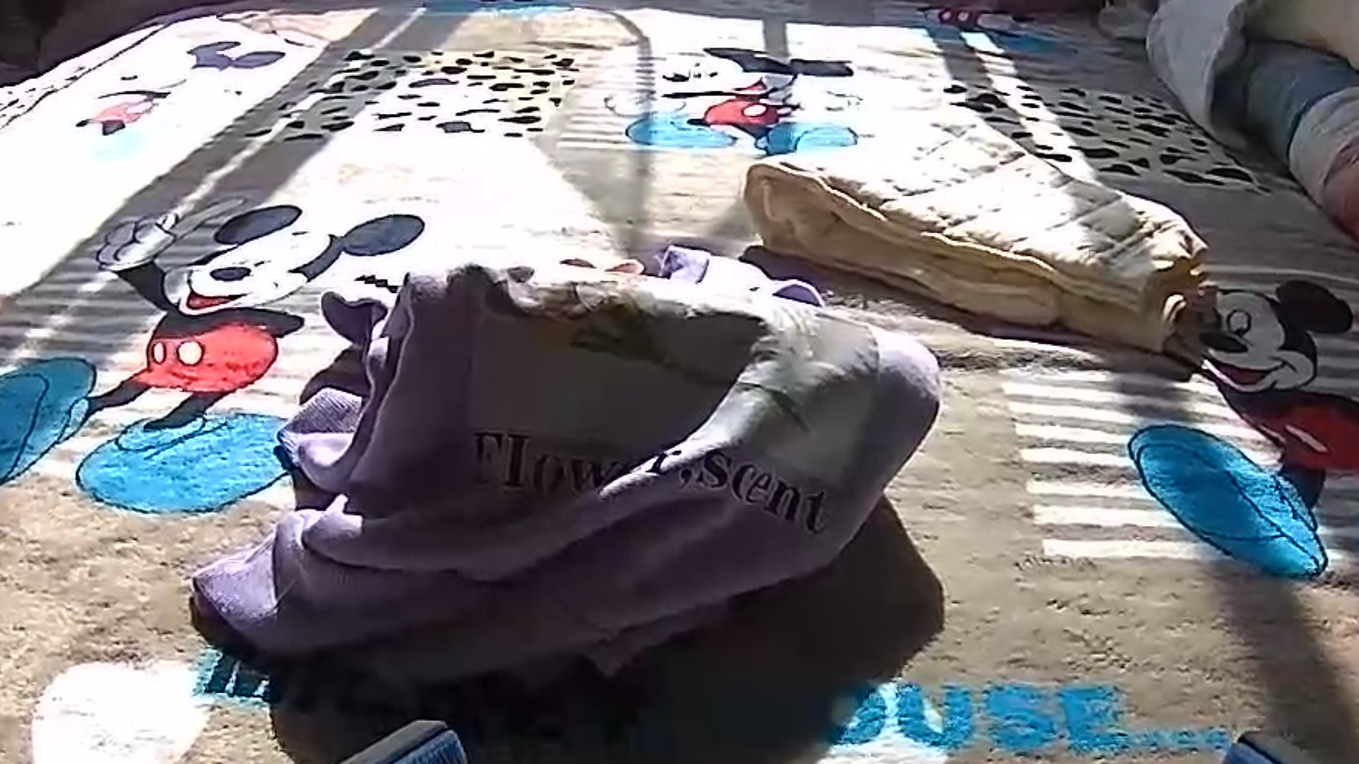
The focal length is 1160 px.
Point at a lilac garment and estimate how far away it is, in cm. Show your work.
Pixel: (553, 460)
Edge pixels: (557, 658), (577, 272)
Span in pixels = √((577 − 557)² + (658 − 272)²) = 387 px
Real span ≈ 13.6 cm
Depth = focal length × real span / span in pixels = 1160 × 13.6 / 387 = 40.8 cm
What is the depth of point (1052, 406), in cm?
57.2
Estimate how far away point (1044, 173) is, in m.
0.733
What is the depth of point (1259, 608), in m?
0.450
